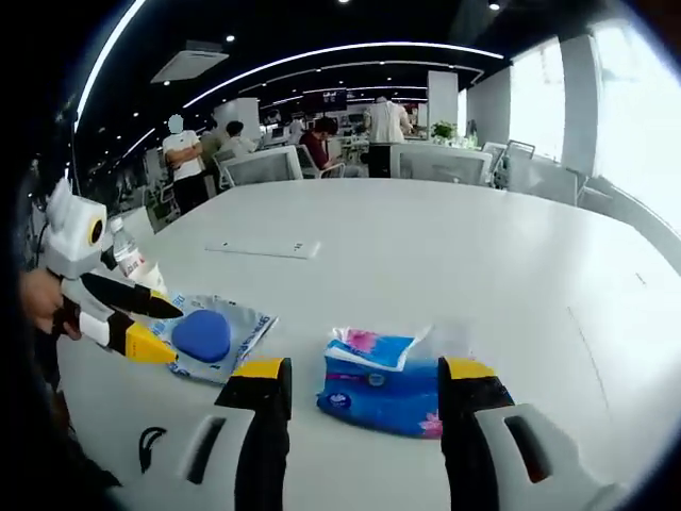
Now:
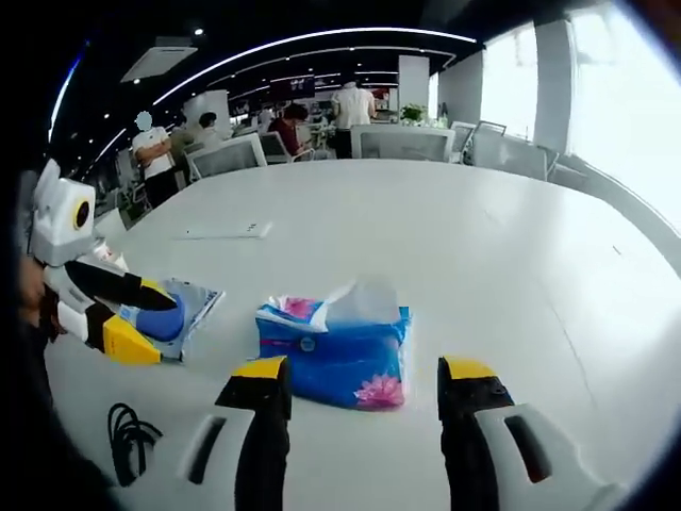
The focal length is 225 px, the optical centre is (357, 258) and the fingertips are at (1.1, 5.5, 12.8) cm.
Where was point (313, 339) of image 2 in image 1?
[383, 375]
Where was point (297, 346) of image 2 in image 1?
[365, 380]
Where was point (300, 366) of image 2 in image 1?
[366, 399]
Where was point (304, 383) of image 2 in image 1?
[369, 414]
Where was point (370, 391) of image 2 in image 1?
[434, 422]
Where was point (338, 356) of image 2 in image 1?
[406, 390]
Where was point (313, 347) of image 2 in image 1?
[382, 382]
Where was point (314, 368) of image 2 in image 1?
[380, 401]
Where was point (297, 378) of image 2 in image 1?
[362, 409]
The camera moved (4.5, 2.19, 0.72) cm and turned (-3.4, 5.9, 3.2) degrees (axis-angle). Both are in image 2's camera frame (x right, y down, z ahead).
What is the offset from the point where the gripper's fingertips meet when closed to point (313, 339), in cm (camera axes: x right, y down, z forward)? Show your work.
In image 1: (383, 375)
Lens distortion: too large to triangulate
Depth ≈ 17.2 cm
Right of the camera ≈ -3.6 cm
Down from the camera ≈ 6.5 cm
From the fingertips = (right, down, depth) − fingertips = (-3.6, 6.5, 17.2) − (1.1, 5.5, 12.8) = (-4.7, 1.0, 4.4) cm
If I closed now, would that point be between the fingertips? no
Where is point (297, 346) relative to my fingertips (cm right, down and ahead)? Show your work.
In image 1: (365, 380)
Lens distortion: too large to triangulate
Depth ≈ 17.7 cm
Right of the camera ≈ -5.1 cm
Down from the camera ≈ 7.5 cm
From the fingertips = (right, down, depth) − fingertips = (-5.1, 7.5, 17.7) − (1.1, 5.5, 12.8) = (-6.2, 2.0, 4.9) cm
If I closed now, would that point be between the fingertips? no
